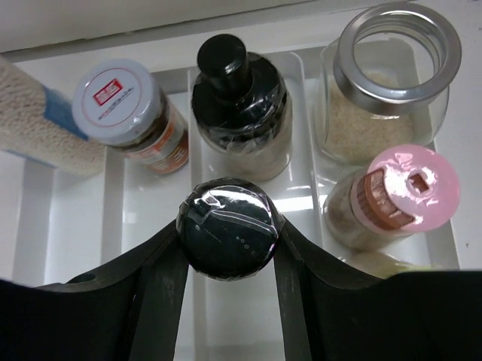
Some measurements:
How much distance lies between the white ridged tray located at [151, 212] and the black-capped bottle located at [228, 237], point to point?
1) 10.2 centimeters 2) 17.8 centimeters
Answer: 2)
How much distance lies between the pink-capped bottle located at [392, 195] and the red-white-capped jar located at [129, 113], point to point?
1) 16.6 centimeters 2) 9.5 centimeters
Answer: 1)
How much distance lies between the black pump-top bottle located at [239, 105] and the blue-labelled bottle located at [34, 128], point to point?
1) 15.4 centimeters 2) 10.6 centimeters
Answer: 1)
the black-capped bottle located at [228, 237], width
1) 9.0 centimeters 2) 1.9 centimeters 3) 4.1 centimeters
Answer: 3)
